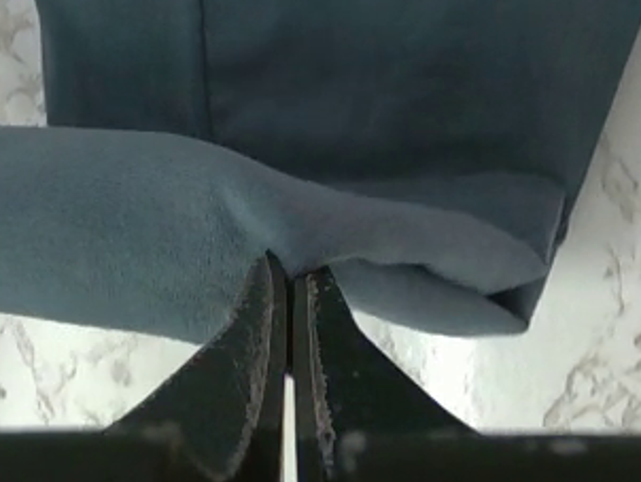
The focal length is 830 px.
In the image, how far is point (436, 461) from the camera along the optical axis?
0.112 ft

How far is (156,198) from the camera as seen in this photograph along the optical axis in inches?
6.39

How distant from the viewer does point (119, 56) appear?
0.365 meters

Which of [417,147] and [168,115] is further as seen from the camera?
[168,115]

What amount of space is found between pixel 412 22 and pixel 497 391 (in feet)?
0.463

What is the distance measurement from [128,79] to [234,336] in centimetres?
28.2

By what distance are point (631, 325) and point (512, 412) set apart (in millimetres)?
57

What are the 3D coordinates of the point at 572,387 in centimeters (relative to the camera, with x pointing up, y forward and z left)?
(-5.2, 30.4, -9.0)

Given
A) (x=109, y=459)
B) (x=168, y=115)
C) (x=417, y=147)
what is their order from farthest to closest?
(x=168, y=115) > (x=417, y=147) > (x=109, y=459)

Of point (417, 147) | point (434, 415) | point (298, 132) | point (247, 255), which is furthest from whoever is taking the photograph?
point (298, 132)

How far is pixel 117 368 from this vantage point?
41.0 cm

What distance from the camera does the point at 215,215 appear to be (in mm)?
153

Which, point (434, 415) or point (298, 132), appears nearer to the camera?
point (434, 415)

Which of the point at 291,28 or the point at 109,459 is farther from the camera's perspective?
the point at 291,28

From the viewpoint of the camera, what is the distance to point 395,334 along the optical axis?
33.3cm

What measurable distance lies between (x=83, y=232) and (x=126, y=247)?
12 millimetres

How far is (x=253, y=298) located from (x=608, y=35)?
0.196 m

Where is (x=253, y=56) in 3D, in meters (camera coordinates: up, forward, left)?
(0.075, 0.331, 0.027)

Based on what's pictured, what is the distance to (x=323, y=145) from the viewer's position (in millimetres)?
326

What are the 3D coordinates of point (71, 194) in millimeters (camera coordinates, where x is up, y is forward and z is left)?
(10, 176, 53)

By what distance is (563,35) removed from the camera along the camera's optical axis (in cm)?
27.8

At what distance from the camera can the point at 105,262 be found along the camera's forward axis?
177mm

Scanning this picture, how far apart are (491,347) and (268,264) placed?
0.190 meters
